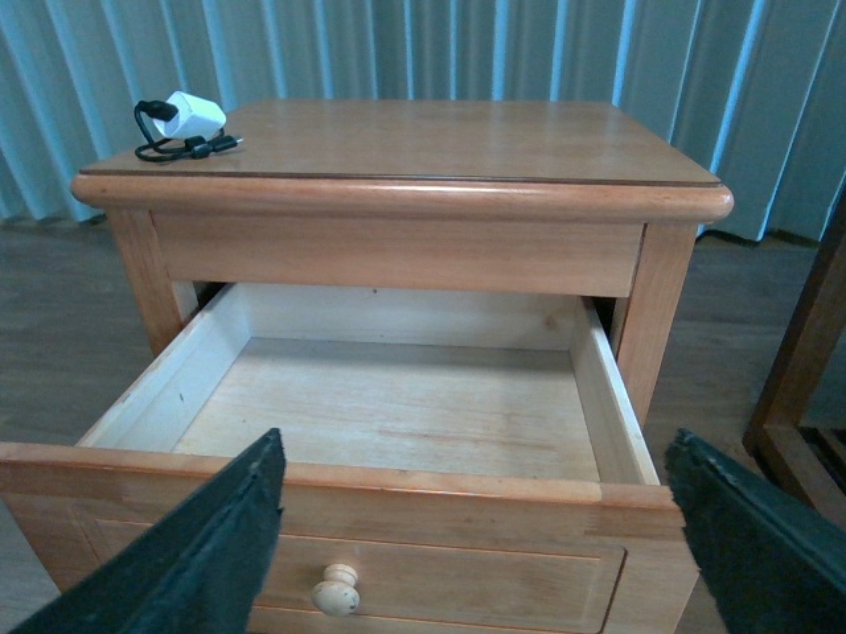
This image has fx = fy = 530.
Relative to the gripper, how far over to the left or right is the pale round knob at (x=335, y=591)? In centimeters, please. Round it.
For the pale round knob at (x=335, y=591): 5 cm left.
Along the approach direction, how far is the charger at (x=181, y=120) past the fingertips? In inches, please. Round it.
Close to 14 in.
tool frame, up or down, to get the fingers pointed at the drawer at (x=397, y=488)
In the end effector's frame, pointing straight at the drawer at (x=397, y=488) requires the gripper to move down.
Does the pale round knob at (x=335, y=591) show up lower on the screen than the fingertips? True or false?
True.
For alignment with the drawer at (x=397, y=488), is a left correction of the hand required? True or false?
true
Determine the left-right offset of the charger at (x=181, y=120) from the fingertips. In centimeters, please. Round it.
20 cm left.
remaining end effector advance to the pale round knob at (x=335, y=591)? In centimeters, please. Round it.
About 9 cm, forward only.
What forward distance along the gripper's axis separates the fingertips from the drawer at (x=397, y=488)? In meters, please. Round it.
About 0.10 m.
